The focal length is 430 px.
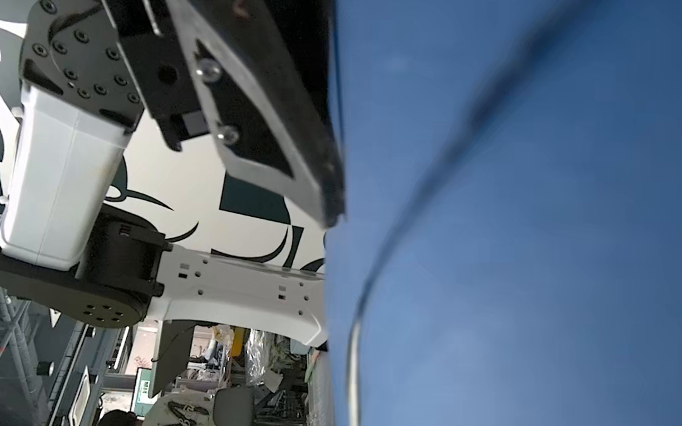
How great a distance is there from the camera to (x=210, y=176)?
0.763 m

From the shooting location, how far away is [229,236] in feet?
2.754

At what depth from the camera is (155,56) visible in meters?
0.157

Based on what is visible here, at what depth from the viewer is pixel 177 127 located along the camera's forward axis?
170 millimetres

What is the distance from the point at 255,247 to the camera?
2.825ft

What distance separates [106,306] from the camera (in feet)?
1.328

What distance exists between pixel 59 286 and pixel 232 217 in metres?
0.442

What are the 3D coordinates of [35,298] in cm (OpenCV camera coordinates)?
(-26.8, 7.2, 38.9)

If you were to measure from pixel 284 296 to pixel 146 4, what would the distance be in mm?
372

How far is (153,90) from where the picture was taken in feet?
0.532

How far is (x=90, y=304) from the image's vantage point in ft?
1.308

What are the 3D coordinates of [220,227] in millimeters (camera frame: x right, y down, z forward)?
(-227, 29, 828)

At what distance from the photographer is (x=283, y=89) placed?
10.3cm

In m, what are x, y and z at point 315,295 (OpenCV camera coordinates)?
(-0.029, 0.093, 0.500)
